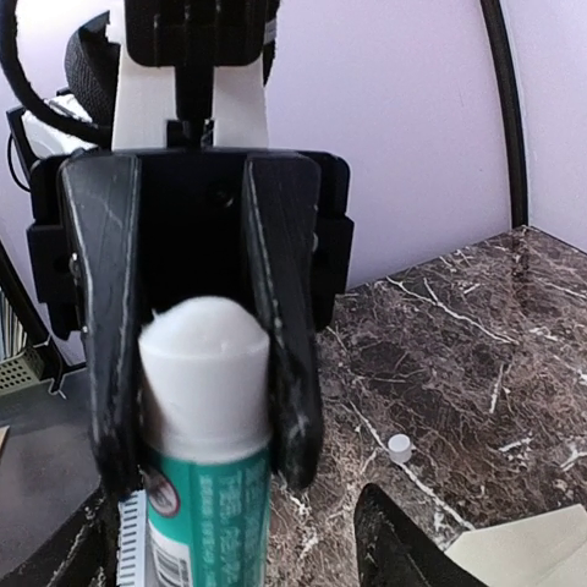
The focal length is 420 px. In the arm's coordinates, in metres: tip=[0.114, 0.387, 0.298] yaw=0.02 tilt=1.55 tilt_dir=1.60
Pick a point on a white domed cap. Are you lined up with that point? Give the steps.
White domed cap: at (204, 349)
Where the gripper would land if it went straight down: (237, 507)
Offset right in the picture ≈ 0.012 m (measured parallel to the ground, though from here the point appears left of the landing spot)
Offset up in the picture ≈ -0.012 m (measured parallel to the ground, though from here the point appears above the landing spot)
Picture right, in the arm's axes = (cos(yaw), sin(yaw)) = (cos(0.02), sin(0.02)) = (1.000, 0.020)
Picture up, in the arm's axes = (-sin(yaw), cos(yaw)) = (-0.020, 1.000)
Move = offset right * picture right + offset up * picture up = 0.012 * (1.000, 0.020) + (-0.012) * (-0.020, 1.000) = (0.012, -0.012) m
Goal = tip + move = (0.114, 0.387) + (0.012, -0.012) = (0.126, 0.375) m
Length of the move = sqrt(0.012^2 + (-0.012)^2) = 0.017 m
Lined up (within 0.02 m)? 0.017 < 0.02, so yes
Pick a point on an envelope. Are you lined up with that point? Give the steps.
Envelope: at (558, 549)
Where the gripper would land if it went straight down: (237, 507)
Offset right in the picture ≈ 0.208 m
Offset up in the picture ≈ 0.054 m (measured parallel to the ground, though from here the point appears below the landing spot)
Picture right, in the arm's axes = (cos(yaw), sin(yaw)) = (cos(0.02), sin(0.02)) = (1.000, 0.020)
Picture up, in the arm's axes = (-sin(yaw), cos(yaw)) = (-0.020, 1.000)
Move = offset right * picture right + offset up * picture up = 0.208 * (1.000, 0.020) + 0.054 * (-0.020, 1.000) = (0.207, 0.058) m
Goal = tip + move = (0.114, 0.387) + (0.207, 0.058) = (0.321, 0.445) m
Length of the move = sqrt(0.207^2 + 0.058^2) = 0.215 m
Lined up (within 0.02 m)? 0.215 >= 0.02, so no
